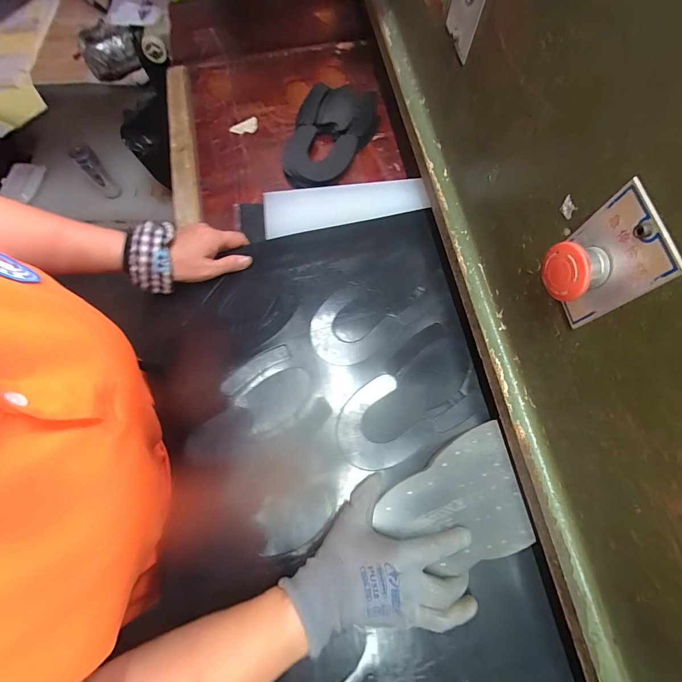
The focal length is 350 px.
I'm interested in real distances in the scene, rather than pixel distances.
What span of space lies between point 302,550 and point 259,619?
0.080m

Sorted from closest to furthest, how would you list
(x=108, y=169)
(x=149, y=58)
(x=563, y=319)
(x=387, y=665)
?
(x=563, y=319), (x=387, y=665), (x=149, y=58), (x=108, y=169)

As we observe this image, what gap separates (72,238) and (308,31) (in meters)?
0.615

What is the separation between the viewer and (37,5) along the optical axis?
0.951m

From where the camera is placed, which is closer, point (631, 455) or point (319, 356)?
point (631, 455)

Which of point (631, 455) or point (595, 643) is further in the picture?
point (595, 643)

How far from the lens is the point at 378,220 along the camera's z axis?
47.9 centimetres

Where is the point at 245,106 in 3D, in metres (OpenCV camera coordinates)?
(-0.160, -0.392, 0.583)

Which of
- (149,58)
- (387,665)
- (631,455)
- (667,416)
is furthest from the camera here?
(149,58)

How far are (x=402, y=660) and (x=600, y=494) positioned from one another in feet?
0.788

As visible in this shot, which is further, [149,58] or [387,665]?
[149,58]

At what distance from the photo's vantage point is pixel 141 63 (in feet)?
2.309

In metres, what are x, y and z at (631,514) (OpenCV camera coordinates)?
(0.202, 0.121, 0.244)

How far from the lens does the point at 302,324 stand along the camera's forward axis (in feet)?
1.423

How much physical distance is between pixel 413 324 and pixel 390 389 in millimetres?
88

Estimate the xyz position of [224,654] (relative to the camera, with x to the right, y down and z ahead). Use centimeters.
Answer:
(-9.1, 24.5, 27.2)

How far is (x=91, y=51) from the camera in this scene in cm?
65.9

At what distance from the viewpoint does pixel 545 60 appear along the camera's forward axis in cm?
25.0

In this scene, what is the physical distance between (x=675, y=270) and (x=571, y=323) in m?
0.085

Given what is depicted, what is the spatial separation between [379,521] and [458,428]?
0.437 feet

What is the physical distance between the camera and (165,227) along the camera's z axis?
423 millimetres

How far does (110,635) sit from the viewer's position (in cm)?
22.1

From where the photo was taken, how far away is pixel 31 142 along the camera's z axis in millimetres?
1297
